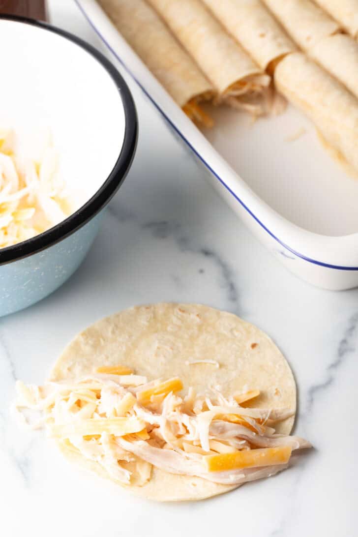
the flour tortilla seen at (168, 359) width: 0.147 meters.
